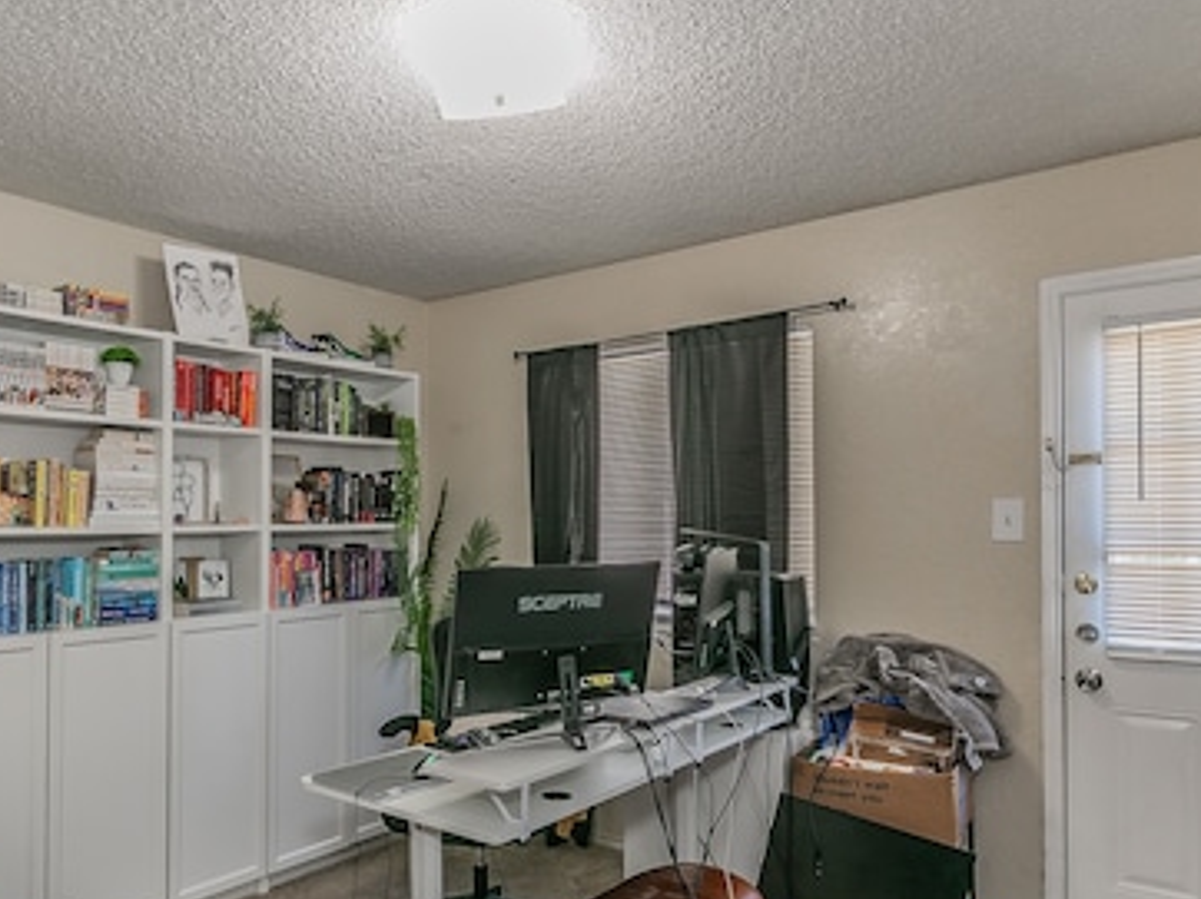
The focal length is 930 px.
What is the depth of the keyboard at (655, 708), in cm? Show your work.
Edge pixels: (598, 714), (712, 703)
Physical size ≈ 32.9 cm
Size in pixels = sqrt((712 - 598)^2 + (714 - 703)^2) = 115 px
Depth = focal length * physical size / size in pixels = 930 * 32.9 / 115 = 266.1 cm
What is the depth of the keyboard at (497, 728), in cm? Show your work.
Edge pixels: (434, 747), (559, 710)
Physical size ≈ 35.0 cm
Size in pixels = sqrt((559 - 434)^2 + (747 - 710)^2) = 130 px
Depth = focal length * physical size / size in pixels = 930 * 35.0 / 130 = 250.4 cm
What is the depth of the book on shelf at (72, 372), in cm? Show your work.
Edge pixels: (72, 341), (72, 410)
Physical size ≈ 23.6 cm
Size in pixels = 410 - 341 = 69 px
Depth = focal length * physical size / size in pixels = 930 * 23.6 / 69 = 318.1 cm
